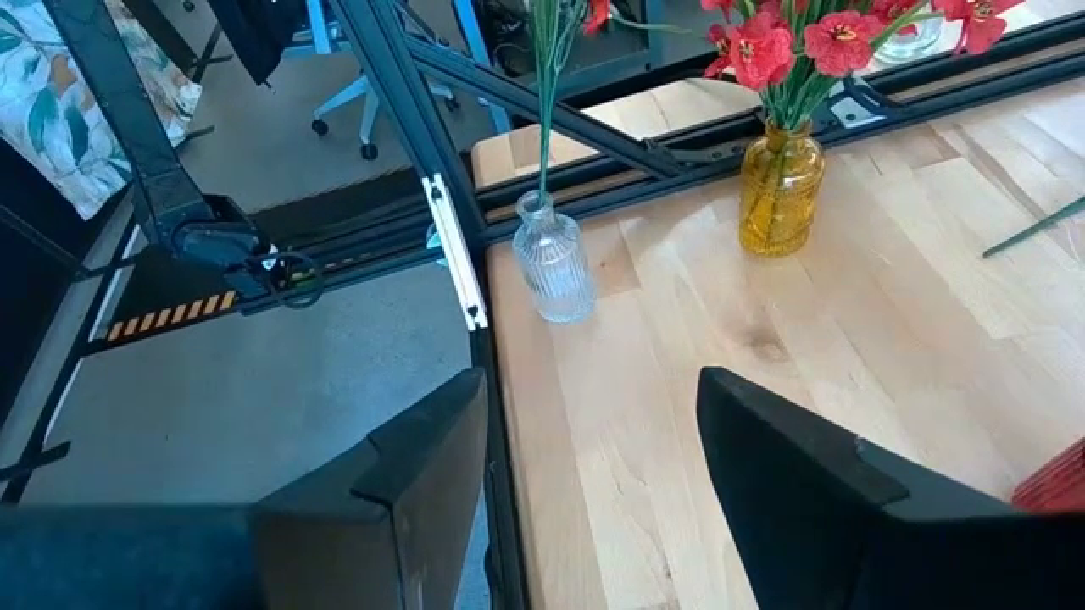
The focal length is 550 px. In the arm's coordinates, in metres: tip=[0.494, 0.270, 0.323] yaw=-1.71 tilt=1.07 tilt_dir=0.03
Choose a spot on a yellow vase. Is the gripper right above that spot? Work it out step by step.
Yellow vase: pixel (785, 158)
Spot straight below the gripper: below the picture
Error right in the picture ~ 0.126 m
Error up in the picture ~ 0.313 m
Picture right, in the arm's axes = (cos(yaw), sin(yaw)) = (cos(-1.71), sin(-1.71)) = (-0.139, -0.990)
Picture up, in the arm's axes = (-sin(yaw), cos(yaw)) = (0.990, -0.139)
Move = error right * picture right + error up * picture up = 0.126 * (-0.139, -0.990) + 0.313 * (0.990, -0.139) = (0.292, -0.168) m
New position = tip + move = (0.494, 0.270) + (0.292, -0.168) = (0.786, 0.102) m
Distance to move = sqrt(0.292**2 + (-0.168)**2) = 0.337 m
Lined up (within 0.02 m)? 0.337 >= 0.02, so no
